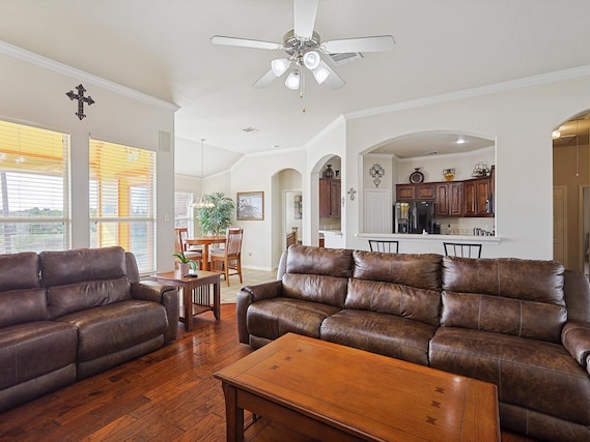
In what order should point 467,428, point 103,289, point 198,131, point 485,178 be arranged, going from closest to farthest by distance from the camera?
point 467,428 < point 103,289 < point 198,131 < point 485,178

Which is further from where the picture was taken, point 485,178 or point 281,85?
point 485,178

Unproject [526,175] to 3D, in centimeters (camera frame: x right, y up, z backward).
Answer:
(288, 57, -404)

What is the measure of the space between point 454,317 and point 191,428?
206 cm

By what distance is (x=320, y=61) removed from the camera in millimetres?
2445

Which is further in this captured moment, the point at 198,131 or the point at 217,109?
the point at 198,131

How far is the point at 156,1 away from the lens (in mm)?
2442

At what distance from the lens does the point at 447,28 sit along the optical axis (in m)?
2.92

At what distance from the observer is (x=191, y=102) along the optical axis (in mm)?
4561

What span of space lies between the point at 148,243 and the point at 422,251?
406 cm

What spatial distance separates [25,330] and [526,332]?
3.60 metres

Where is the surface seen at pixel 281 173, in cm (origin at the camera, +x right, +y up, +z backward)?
(-38, 128, -837)

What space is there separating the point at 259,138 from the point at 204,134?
1135 mm

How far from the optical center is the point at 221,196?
8.22 meters

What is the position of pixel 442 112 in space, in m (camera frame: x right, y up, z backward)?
(2.06, 1.54, -4.51)

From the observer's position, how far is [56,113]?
3.37m

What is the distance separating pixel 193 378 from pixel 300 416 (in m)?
1.43

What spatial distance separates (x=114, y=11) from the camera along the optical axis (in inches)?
101

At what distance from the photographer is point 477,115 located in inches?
169

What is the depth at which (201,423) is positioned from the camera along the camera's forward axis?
6.40 feet

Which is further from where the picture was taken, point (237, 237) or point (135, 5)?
point (237, 237)

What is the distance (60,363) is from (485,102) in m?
5.37

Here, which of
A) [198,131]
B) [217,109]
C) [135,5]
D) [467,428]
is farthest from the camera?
[198,131]
